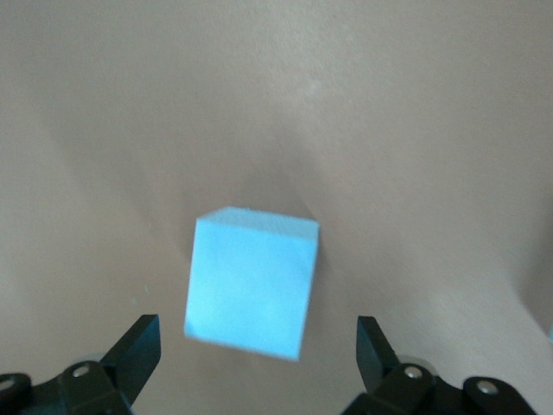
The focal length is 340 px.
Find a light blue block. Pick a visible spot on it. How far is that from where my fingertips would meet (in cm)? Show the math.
Where the fingertips would meet: at (258, 337), depth ≈ 16.4 cm
Light blue block: at (254, 257), depth ≈ 16.1 cm
Forward = object depth - fingertip depth = 16.1 - 16.4 = -0.3 cm
Right of the fingertips ≈ -0.2 cm
Down from the fingertips ≈ -4.0 cm
Straight-line distance = √(forward² + right² + down²) = √((-0.3)² + (-0.2)² + (-4.0)²) = 4.0 cm
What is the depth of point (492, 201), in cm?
20.1
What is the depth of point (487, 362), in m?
0.213
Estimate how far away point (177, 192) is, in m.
0.224
